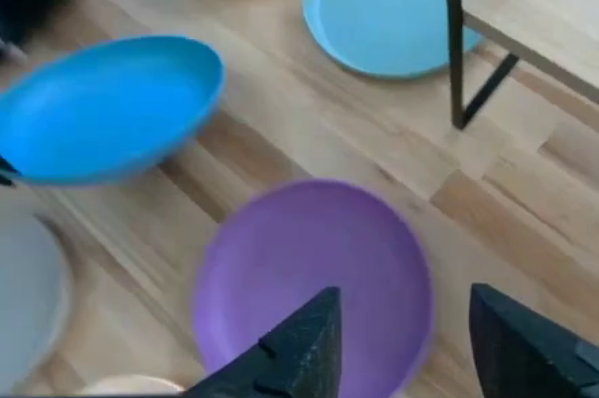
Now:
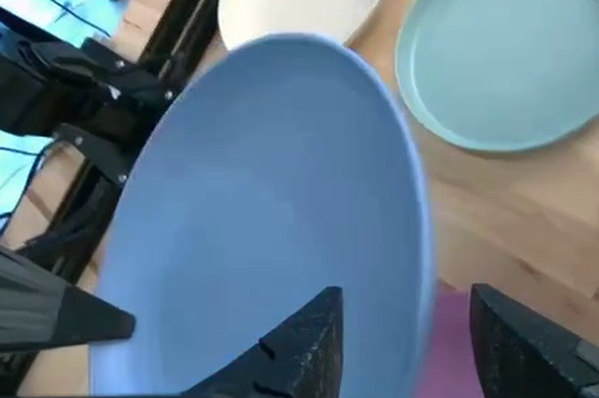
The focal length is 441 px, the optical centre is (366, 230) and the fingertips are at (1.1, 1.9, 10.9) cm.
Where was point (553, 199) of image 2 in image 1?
[413, 123]
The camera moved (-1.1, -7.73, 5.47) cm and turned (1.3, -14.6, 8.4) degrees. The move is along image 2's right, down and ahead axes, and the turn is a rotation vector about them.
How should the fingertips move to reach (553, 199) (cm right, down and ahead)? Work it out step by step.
Match in image 1: (413, 123)
Lens distortion: small
Without the rotation = (413, 123) rotated by (-1.3, 14.6, -8.4) degrees = (515, 113)
Shift in y = 113 - 199 = -86 px
Pixels from centre = 113 - 230 = -117 px
Depth = (focal length × move down - pixels from centre × move ahead) / shift = (441 × (-7.73) - (-117) × 5.47) / (-86) = (-3408.93 - (-639.99)) / (-86) = -2768.94 / (-86) = 32.2 cm
Right of the camera = (x - centre x) × depth / focal length = (553 - 366) × 32.2 / 441 = 13.7 cm
Down from the camera = (y - centre y) × depth / focal length = (199 - 230) × 32.2 / 441 = -2.3 cm
Offset = (right, down, depth) - fingertips = (13.7, -2.3, 32.2) - (1.1, 1.9, 10.9) = (12.6, -4.2, 21.3) cm
Would the fingertips close on that exact spot? no
